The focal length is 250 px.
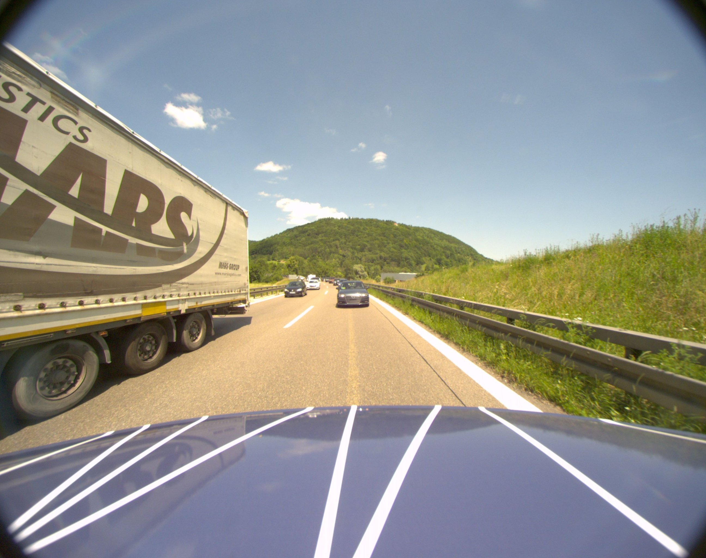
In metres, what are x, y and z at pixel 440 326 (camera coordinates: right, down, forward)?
(2.45, 1.32, 6.91)

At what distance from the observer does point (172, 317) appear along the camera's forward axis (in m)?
4.93

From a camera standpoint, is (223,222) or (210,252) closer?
(210,252)

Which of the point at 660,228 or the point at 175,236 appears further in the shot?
the point at 660,228

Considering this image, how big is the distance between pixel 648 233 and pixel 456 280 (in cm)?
1225

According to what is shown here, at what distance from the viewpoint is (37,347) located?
9.00 ft

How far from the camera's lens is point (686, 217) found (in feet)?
22.8

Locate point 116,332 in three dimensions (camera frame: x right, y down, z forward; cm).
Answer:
(-348, 79, 367)

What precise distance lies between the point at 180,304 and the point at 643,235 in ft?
43.2

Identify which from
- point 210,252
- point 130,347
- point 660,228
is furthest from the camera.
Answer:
point 660,228

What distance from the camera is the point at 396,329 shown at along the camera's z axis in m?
7.74

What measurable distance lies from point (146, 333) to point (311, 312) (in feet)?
27.7

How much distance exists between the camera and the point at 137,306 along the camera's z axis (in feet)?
13.3

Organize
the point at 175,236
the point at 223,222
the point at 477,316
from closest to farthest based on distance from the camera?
the point at 175,236 < the point at 477,316 < the point at 223,222

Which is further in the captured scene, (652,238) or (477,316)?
(652,238)

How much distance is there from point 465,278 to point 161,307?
17894 mm

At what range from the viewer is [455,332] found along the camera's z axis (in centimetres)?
568

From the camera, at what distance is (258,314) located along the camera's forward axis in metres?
12.4

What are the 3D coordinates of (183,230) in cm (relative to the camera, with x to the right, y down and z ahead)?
(-355, -102, 526)

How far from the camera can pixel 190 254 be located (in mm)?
5460

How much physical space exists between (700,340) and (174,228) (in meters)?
8.80

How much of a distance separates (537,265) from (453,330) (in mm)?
8540

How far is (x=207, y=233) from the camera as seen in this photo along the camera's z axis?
6131mm
